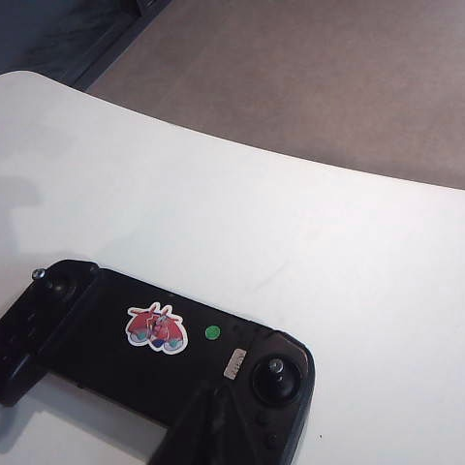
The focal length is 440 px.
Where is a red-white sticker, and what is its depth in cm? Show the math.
Pixel: (157, 328)
Edges: (152, 350), (161, 307)
Apparent size = √((161 − 152)² + (350 − 307)²) = 44 px
True size ≈ 3.0 cm
Distance from the camera = focal length × true size / apparent size = 440 × 3.0 / 44 = 30.0 cm
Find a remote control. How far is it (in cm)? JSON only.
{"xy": [151, 363], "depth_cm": 28.6}
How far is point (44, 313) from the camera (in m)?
0.308
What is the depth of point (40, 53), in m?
1.480
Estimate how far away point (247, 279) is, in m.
0.341
